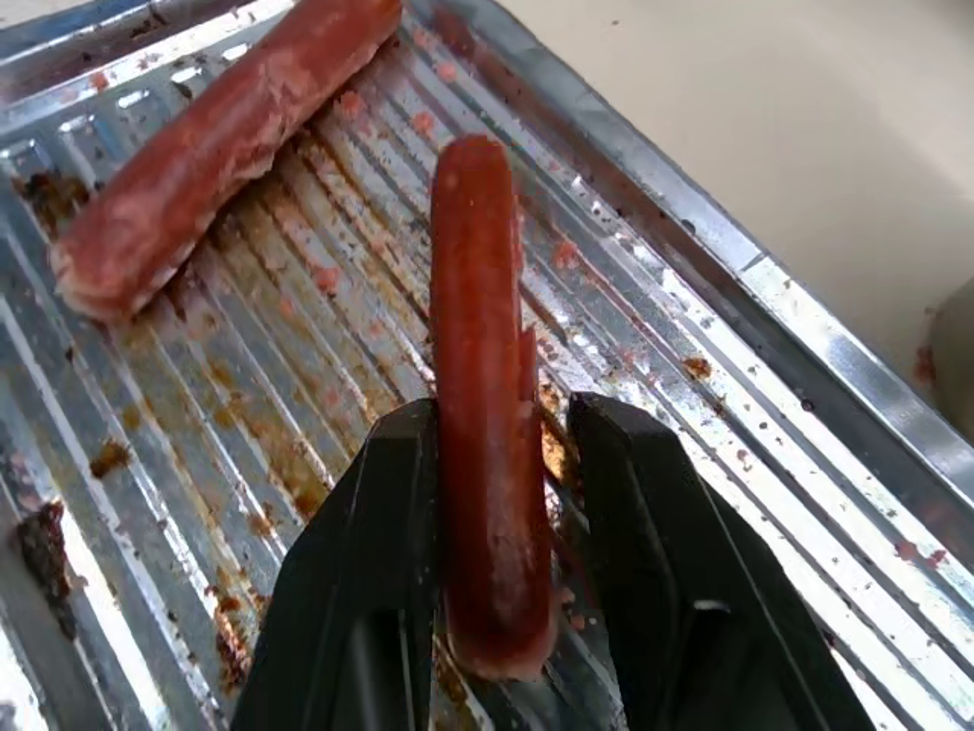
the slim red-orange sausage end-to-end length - 8.6 cm
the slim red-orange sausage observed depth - 8.7 cm
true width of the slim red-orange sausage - 1.5 cm
